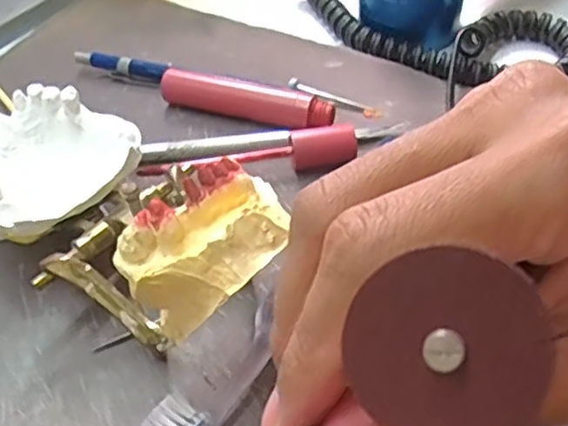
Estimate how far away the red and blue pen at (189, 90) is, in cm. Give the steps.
Edges: (77, 62), (334, 116)
True size across the line of sight ~ 13.3 cm
Apparent size = sqrt((334 - 77)**2 + (116 - 62)**2) = 263 px
Focal length ~ 660 px
Distance from the camera = focal length * true size / apparent size = 660 * 13.3 / 263 = 33.4 cm
